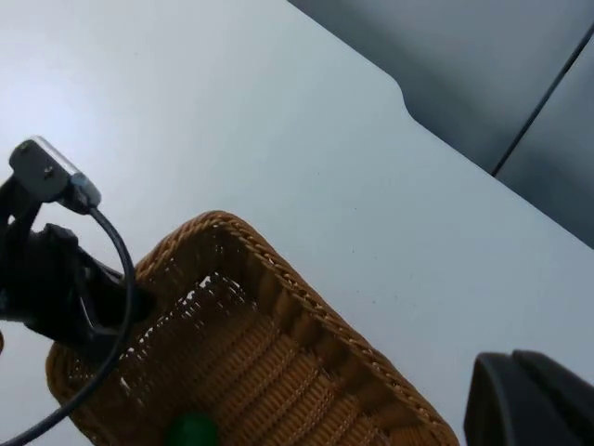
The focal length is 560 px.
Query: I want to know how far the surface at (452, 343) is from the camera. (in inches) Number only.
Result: 21.5
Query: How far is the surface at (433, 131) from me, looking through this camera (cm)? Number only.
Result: 75.2
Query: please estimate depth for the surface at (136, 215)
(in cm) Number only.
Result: 58.4
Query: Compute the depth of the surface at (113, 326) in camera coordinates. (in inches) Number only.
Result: 16.9
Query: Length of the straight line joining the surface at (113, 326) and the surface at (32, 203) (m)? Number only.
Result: 0.112
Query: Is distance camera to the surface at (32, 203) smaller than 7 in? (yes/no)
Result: no
